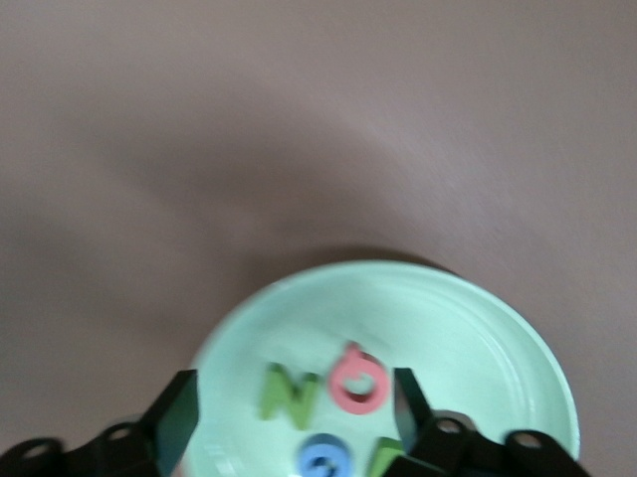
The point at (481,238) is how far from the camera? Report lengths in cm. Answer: 19.4 cm
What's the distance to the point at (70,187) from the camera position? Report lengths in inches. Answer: 8.0 in
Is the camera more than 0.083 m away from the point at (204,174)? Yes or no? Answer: Yes
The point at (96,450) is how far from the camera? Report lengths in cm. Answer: 10.1 cm
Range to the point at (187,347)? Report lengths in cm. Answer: 21.5 cm
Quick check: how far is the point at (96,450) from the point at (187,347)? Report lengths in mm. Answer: 115 mm
